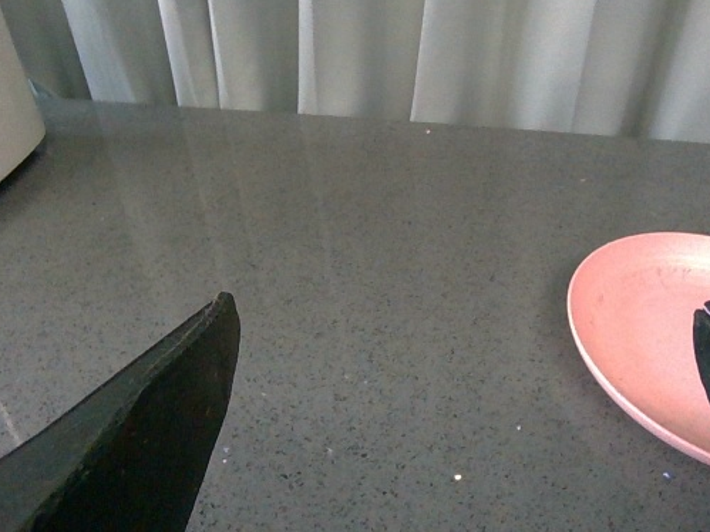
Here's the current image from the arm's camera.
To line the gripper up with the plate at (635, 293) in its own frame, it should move 17.3 cm to the right and 22.3 cm down.
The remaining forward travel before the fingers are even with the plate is 27.7 cm.
